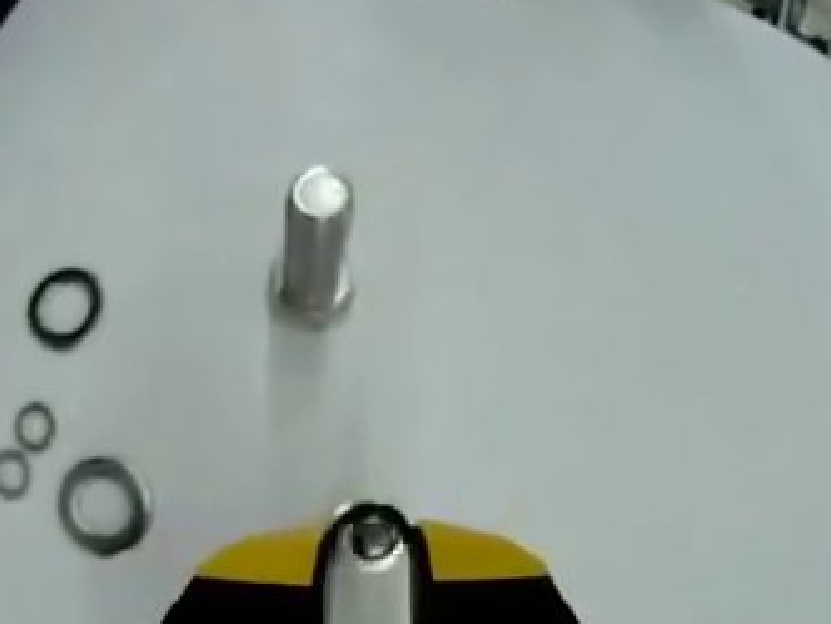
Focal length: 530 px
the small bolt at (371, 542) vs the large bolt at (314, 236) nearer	The small bolt.
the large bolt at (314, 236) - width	1.9 centimetres.
